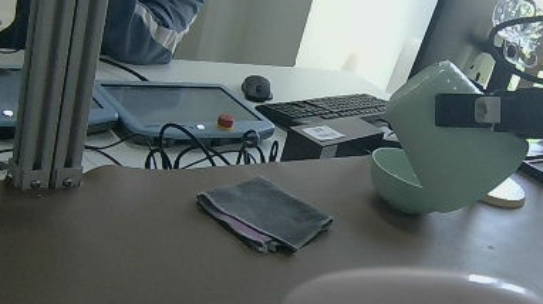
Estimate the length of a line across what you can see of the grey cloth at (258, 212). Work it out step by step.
True size: about 13.0 cm
Edges: (217, 189), (308, 241)
Size in the image = sqrt((308 - 217)^2 + (241 - 189)^2) = 105 px
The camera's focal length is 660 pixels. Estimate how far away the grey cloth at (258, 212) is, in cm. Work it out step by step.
Distance = focal length * true size / size in the image = 660 * 13.0 / 105 = 81.7 cm
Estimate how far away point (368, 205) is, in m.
0.921
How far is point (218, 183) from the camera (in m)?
0.834
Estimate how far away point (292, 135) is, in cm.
120.1
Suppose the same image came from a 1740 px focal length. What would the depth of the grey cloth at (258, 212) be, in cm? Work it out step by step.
Distance = focal length * true size / size in the image = 1740 * 13.0 / 105 = 215.4 cm
